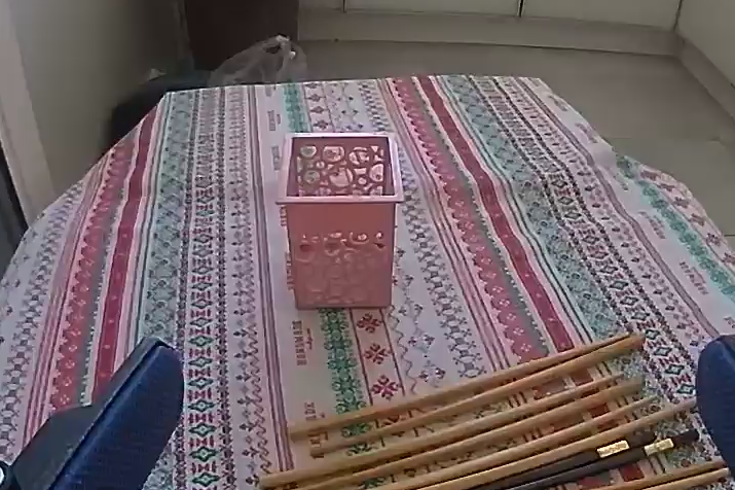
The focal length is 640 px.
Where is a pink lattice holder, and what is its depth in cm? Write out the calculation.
Location: (337, 256)
Endpoints: (341, 133), (341, 306)
Size in pixels = 306 - 133 = 173 px
Actual size ≈ 12.0 cm
Depth = focal length * actual size / size in pixels = 640 * 12.0 / 173 = 44.4 cm
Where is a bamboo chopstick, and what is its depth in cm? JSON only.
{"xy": [577, 353], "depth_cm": 40.8}
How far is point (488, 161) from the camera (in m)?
0.594
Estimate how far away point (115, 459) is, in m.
0.083
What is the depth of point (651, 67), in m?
1.481
